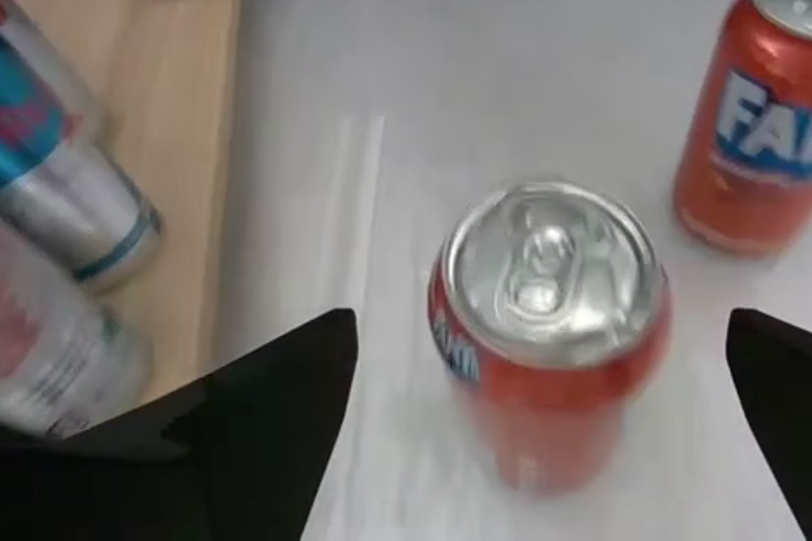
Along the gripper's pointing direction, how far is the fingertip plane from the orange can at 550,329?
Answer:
0.6 in
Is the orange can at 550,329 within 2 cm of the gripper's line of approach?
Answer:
Yes
